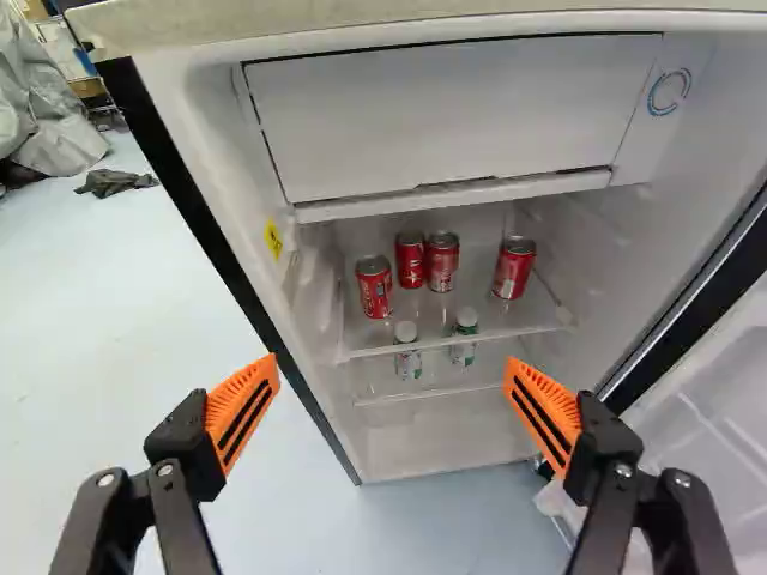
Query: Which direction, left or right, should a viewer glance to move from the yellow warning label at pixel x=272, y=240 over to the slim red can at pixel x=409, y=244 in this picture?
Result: right
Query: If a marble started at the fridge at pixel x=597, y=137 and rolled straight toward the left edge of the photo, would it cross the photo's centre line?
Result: yes
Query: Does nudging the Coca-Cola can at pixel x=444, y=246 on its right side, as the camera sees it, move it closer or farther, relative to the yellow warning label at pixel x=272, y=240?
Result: closer
